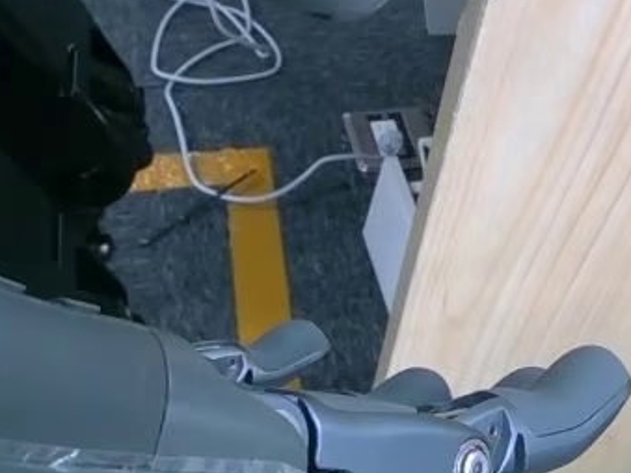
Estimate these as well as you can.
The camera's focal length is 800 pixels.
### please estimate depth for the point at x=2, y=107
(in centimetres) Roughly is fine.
47

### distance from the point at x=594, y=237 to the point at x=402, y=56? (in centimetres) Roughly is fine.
84

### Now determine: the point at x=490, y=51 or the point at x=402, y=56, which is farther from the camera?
point at x=402, y=56

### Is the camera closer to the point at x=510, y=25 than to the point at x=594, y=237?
Yes

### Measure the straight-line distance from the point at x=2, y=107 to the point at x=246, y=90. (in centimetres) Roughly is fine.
64

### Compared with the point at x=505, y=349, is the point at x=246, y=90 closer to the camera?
No

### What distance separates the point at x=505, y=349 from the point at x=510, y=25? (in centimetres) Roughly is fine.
22

